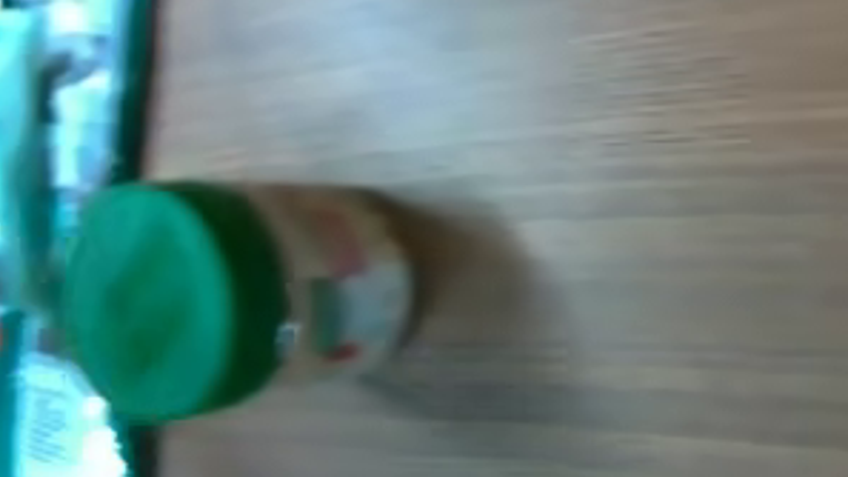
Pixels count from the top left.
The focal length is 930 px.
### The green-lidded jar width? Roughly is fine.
0.06 m

